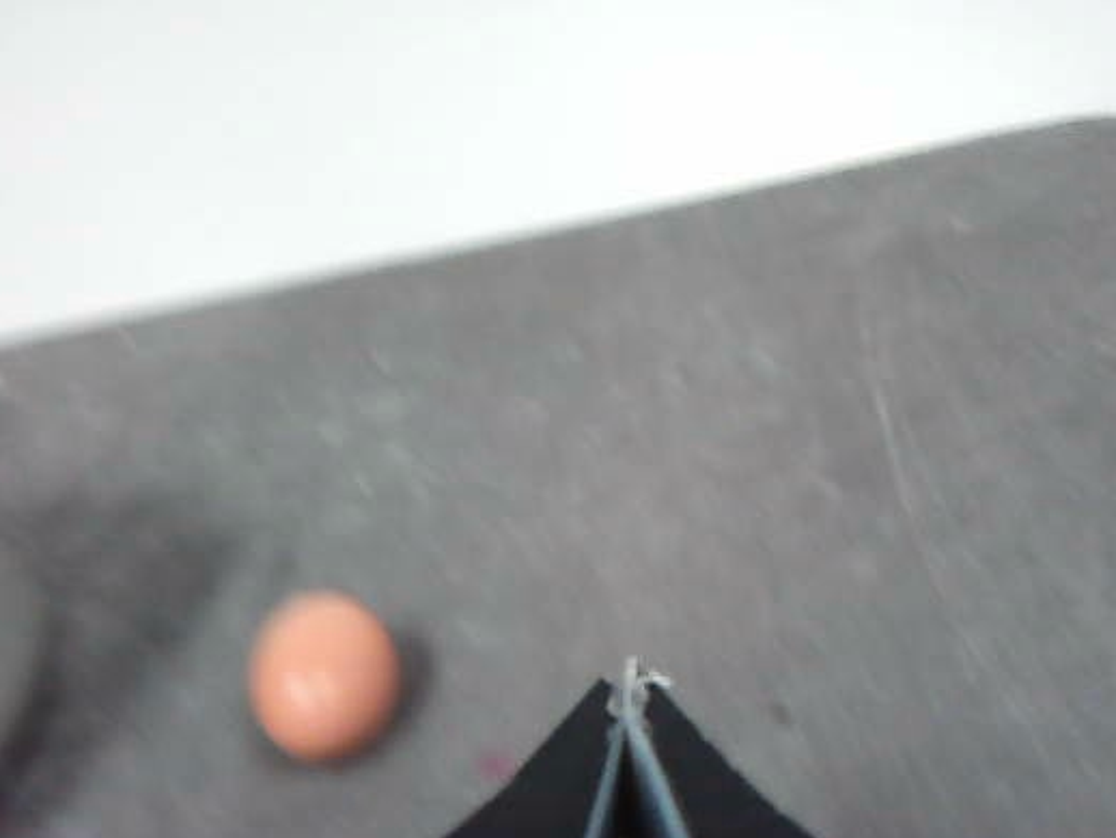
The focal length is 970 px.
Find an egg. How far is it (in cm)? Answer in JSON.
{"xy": [322, 673], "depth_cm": 29.6}
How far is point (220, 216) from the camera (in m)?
0.715
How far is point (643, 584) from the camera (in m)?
0.360
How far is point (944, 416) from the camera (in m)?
0.420
